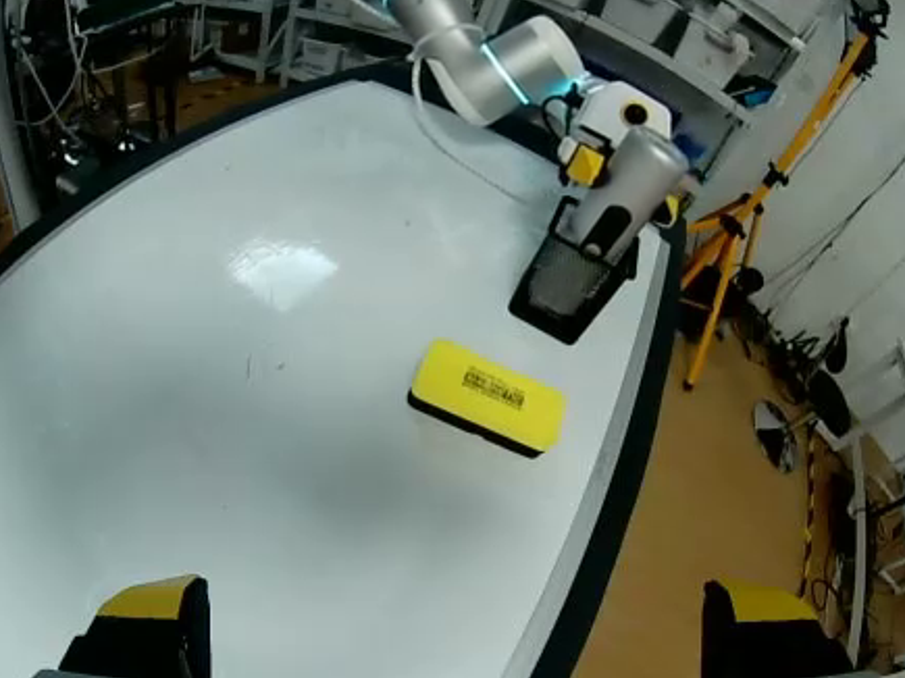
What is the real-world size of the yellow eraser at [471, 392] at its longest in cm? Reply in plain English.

I'd say 11.0cm.

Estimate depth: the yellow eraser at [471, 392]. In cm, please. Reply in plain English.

Depth: 30.5cm.

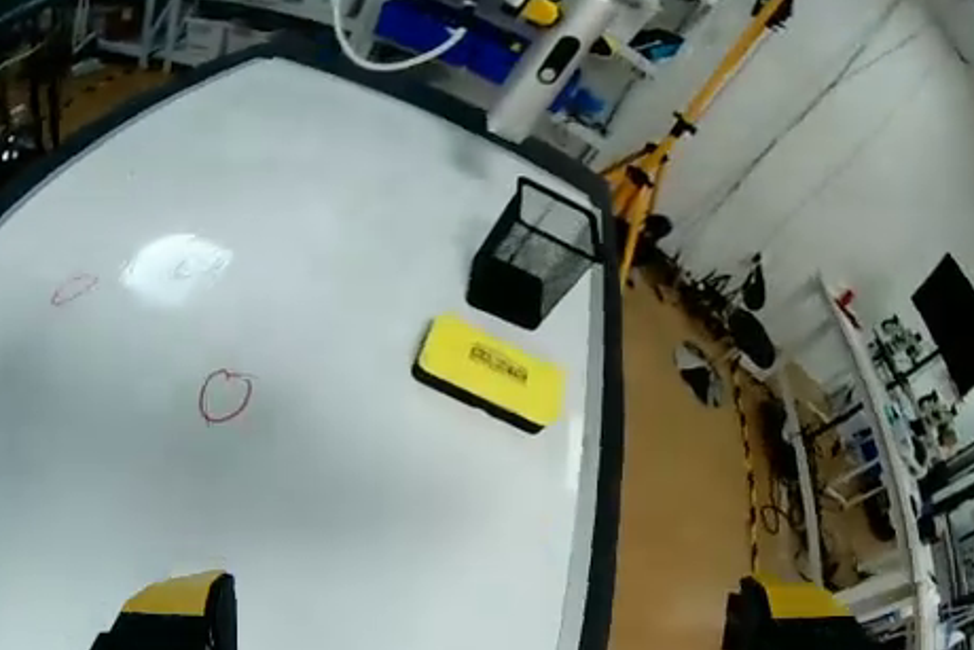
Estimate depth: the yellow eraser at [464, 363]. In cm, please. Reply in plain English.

Depth: 31.0cm.

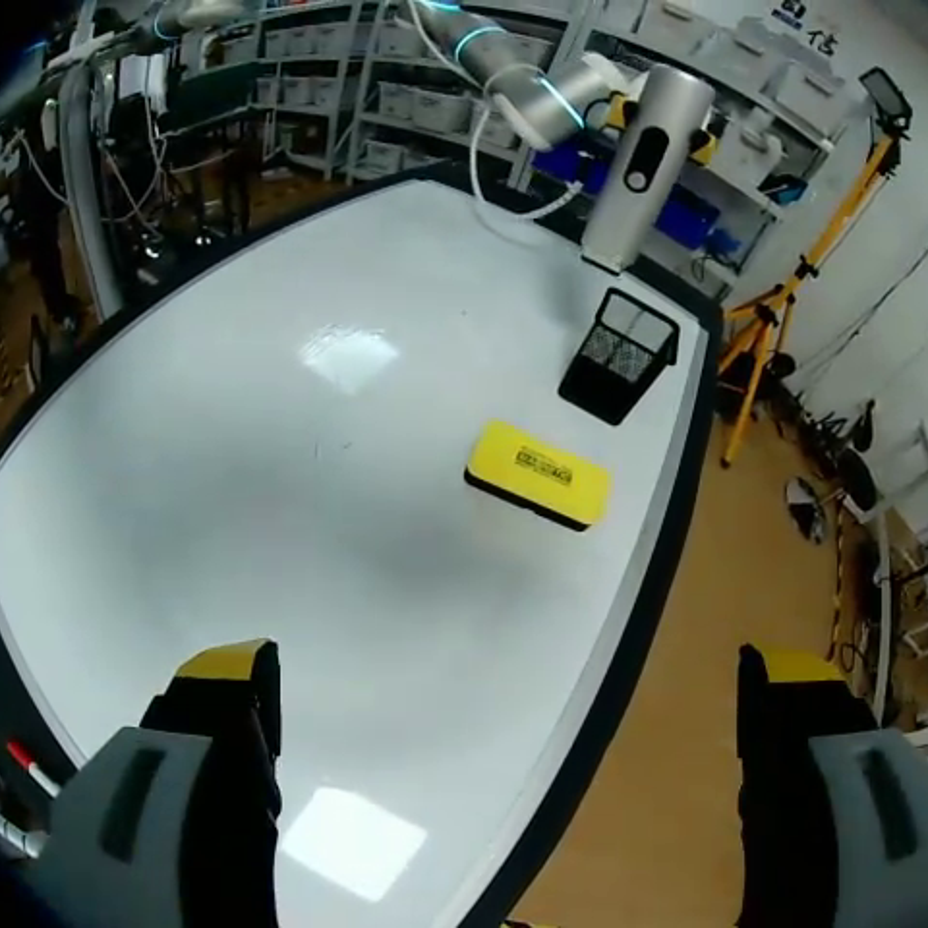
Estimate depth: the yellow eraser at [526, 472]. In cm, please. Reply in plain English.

Depth: 30.5cm.

